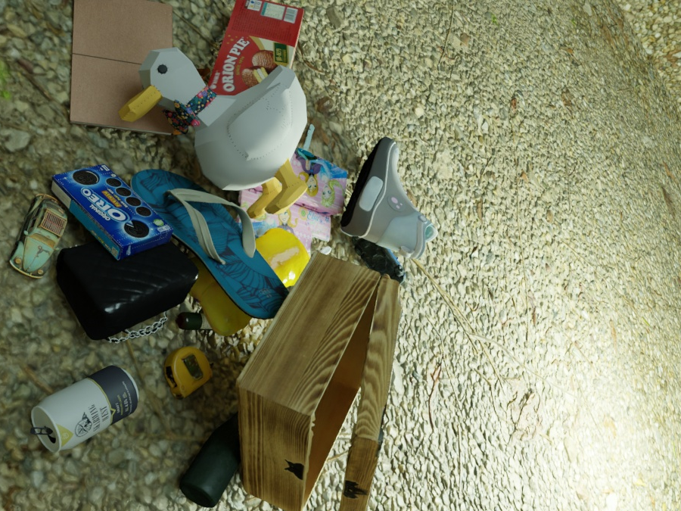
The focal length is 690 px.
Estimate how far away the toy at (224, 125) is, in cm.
94.3
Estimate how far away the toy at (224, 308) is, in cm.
98.6
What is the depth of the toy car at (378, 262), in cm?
122.6
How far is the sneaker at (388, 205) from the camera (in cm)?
121.0
